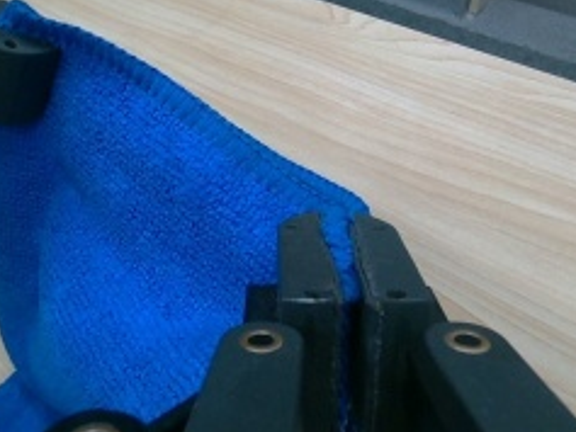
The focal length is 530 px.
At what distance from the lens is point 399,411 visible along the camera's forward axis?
0.075 m

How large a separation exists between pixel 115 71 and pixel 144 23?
31.5cm

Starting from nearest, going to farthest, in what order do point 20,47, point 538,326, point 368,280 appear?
point 368,280 → point 20,47 → point 538,326

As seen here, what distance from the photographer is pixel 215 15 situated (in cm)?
40.3

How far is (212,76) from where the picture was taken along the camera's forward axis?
35.4 centimetres

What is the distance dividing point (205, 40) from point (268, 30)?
0.152 feet

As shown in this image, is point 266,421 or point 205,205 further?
point 205,205

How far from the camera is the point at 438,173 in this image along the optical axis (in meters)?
0.285

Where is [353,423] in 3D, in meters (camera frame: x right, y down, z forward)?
(0.010, 0.033, 0.084)

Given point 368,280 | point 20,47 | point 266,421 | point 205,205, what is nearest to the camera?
point 266,421

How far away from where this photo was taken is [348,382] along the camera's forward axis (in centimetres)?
8.2

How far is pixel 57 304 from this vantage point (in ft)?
0.387

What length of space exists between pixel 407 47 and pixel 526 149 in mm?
116

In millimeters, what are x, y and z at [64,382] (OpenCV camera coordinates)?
(-48, 36, 113)

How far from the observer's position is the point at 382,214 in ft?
0.885

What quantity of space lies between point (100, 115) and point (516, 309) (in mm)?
191

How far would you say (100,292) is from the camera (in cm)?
11.2

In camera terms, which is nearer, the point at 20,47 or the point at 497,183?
the point at 20,47

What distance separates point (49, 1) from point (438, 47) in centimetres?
31.3

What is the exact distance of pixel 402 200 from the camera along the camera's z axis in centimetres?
27.5

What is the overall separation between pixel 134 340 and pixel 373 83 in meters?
0.273

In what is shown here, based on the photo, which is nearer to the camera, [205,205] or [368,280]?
[368,280]

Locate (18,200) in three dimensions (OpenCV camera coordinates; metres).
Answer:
(-0.071, -0.004, 0.138)
